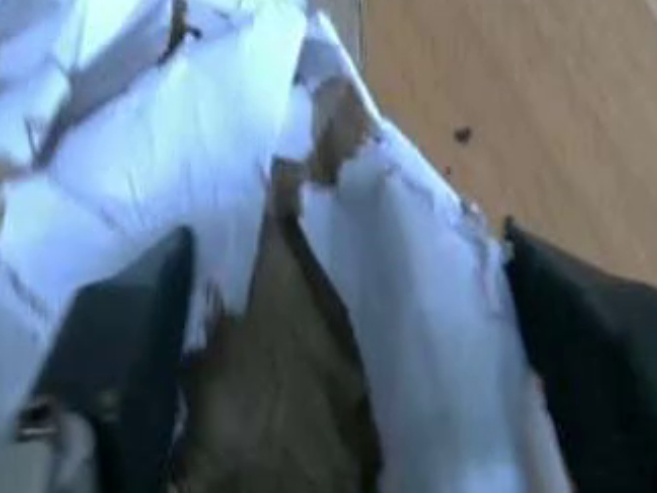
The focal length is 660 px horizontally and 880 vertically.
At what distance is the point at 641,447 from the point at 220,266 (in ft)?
0.23

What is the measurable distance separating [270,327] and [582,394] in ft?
0.17

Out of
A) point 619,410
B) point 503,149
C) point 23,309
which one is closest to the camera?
point 619,410

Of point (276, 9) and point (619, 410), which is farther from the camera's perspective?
point (276, 9)

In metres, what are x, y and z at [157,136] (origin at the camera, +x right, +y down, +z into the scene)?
(-0.032, -0.015, 0.118)

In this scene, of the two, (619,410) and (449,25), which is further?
(449,25)

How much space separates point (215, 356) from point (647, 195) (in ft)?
0.36

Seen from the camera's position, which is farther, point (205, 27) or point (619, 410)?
point (205, 27)

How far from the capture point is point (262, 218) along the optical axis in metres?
0.12

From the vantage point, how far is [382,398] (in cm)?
11.1

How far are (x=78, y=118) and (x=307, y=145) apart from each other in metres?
0.04

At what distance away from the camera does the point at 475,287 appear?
11.1cm

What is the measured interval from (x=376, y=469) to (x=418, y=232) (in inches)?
1.28

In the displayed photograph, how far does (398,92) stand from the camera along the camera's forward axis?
6.85 inches

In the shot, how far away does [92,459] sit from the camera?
75mm

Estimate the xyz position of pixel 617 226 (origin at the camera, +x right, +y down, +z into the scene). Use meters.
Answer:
(0.069, -0.004, 0.162)

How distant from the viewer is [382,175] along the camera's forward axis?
11.2cm

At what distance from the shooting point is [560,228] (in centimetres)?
16.2

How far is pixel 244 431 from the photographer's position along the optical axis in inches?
4.61

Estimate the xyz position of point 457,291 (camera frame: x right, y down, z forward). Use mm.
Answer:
(21, 6, 110)

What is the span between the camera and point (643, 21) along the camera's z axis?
0.18 meters

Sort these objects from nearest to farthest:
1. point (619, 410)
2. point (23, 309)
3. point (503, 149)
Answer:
point (619, 410), point (23, 309), point (503, 149)
